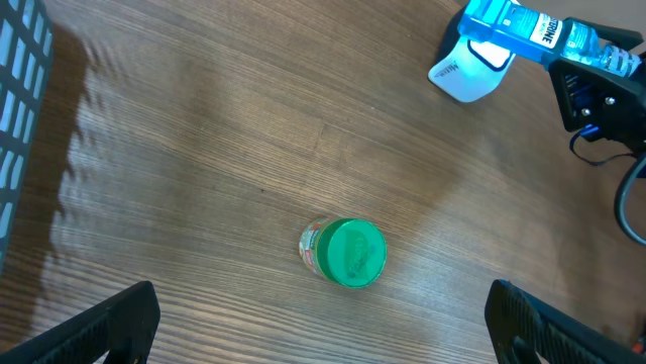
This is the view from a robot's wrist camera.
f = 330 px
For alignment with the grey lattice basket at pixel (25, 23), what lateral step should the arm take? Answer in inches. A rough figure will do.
Left 8in.
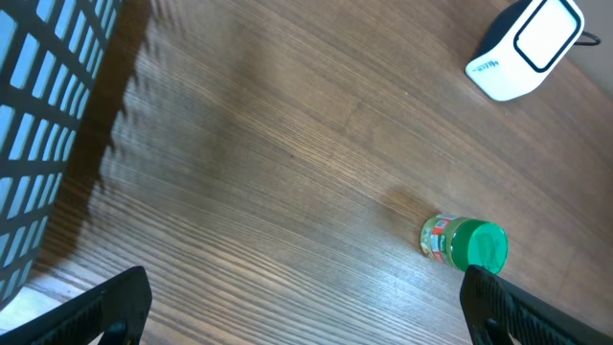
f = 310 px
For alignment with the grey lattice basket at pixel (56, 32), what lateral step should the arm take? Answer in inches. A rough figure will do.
Left 5in.
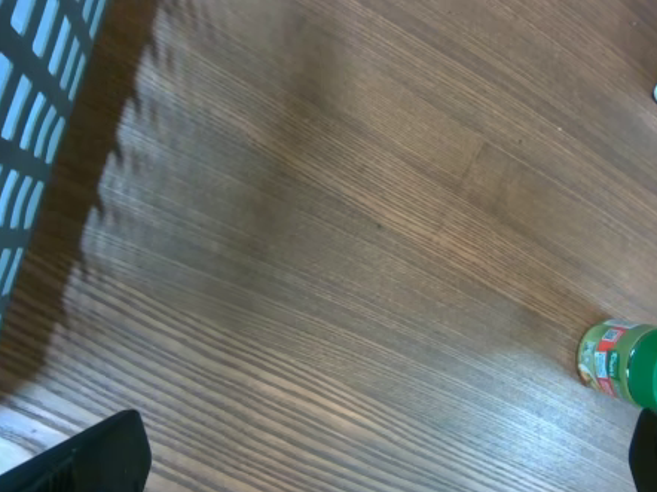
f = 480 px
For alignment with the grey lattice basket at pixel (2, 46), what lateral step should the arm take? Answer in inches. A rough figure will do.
Left 5in.
